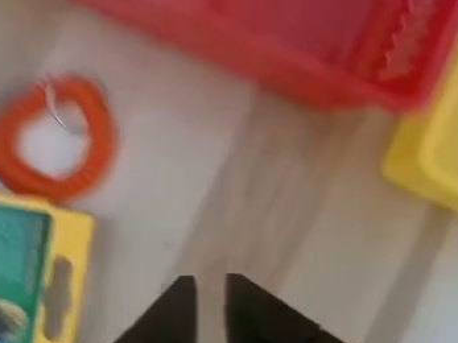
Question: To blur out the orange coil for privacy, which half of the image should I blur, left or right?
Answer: Left.

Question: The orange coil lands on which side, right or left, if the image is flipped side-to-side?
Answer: Right.

